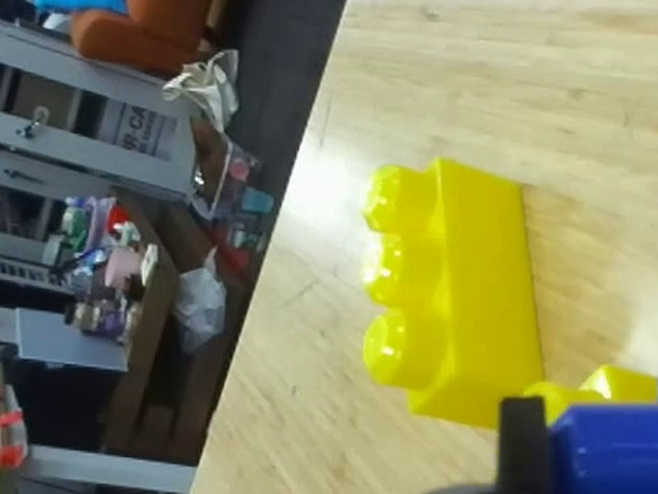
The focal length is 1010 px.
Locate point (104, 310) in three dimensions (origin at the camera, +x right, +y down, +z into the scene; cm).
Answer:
(-56.0, 17.0, 276.9)

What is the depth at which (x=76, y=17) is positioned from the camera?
3.66 meters

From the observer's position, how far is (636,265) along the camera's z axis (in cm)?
31.0

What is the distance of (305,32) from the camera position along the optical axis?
3141mm

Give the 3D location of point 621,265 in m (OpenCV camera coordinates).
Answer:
(0.094, 0.005, 0.318)

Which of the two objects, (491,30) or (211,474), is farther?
(211,474)

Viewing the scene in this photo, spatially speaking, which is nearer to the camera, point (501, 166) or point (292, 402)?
point (501, 166)

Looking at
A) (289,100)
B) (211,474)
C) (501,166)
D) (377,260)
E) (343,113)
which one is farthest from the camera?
(289,100)

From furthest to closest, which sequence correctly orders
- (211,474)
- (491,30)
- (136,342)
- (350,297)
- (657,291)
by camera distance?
(136,342) → (211,474) → (350,297) → (491,30) → (657,291)

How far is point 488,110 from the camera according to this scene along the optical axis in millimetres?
433

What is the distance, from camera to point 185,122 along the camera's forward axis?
11.727ft

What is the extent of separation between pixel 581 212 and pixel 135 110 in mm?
3319

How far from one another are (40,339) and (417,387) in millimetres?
2472

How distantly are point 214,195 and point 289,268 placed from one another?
2609 millimetres

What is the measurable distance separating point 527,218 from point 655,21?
0.09 meters

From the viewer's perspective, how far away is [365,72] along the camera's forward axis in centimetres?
58.2

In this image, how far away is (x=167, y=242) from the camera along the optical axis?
301.0 cm

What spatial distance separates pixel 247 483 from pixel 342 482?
0.13m

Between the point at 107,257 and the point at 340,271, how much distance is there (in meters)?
2.35

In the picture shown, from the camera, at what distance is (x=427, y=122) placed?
19.16 inches

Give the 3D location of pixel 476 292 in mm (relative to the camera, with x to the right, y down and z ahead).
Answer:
(52, 16, 356)

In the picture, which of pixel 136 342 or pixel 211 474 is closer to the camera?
pixel 211 474

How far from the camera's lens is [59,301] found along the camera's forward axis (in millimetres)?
2992
